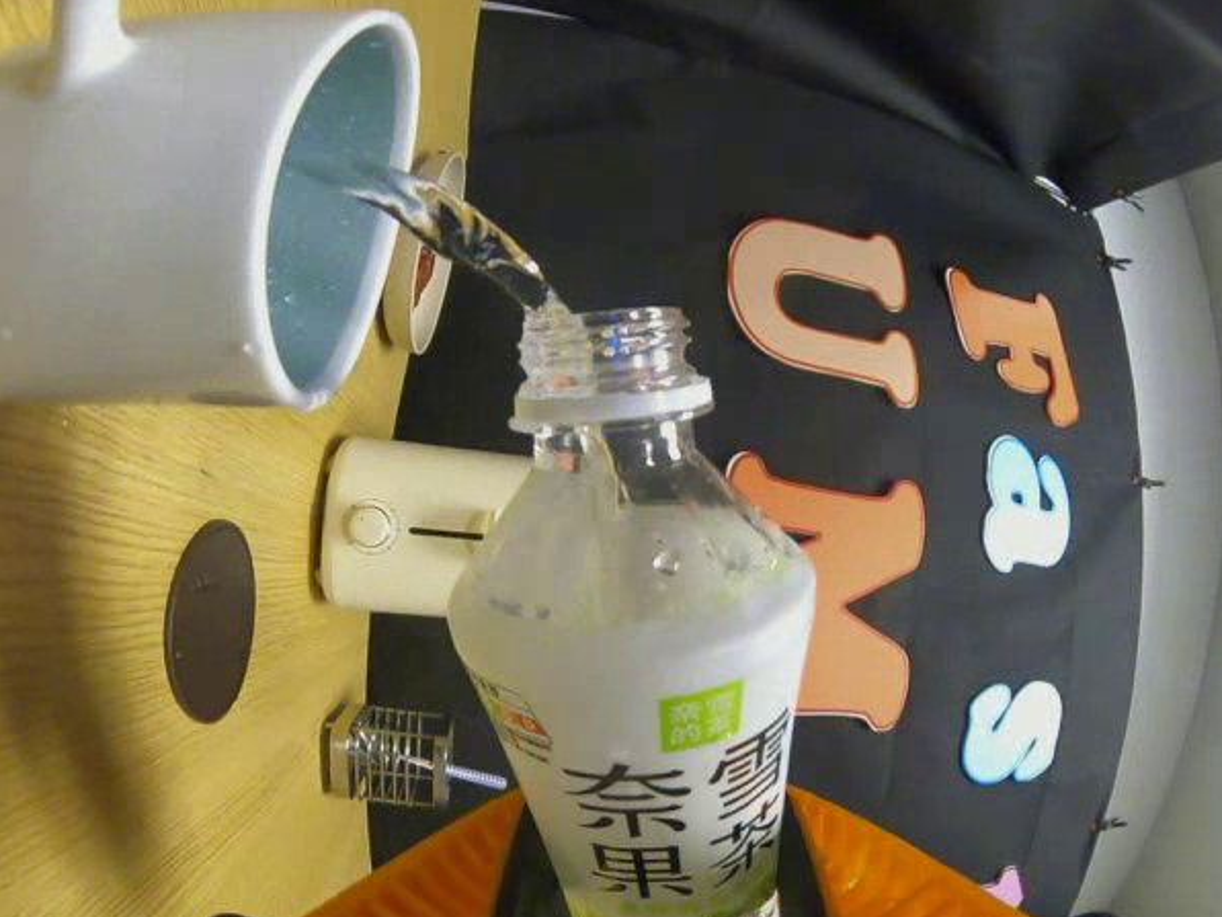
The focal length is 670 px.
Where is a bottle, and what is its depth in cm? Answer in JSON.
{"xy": [653, 694], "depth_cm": 8.2}
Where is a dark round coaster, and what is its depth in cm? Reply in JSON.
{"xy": [212, 618], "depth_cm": 23.9}
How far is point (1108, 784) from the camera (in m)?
1.122
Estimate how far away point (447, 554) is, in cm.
41.2
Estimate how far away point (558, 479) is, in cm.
9.3
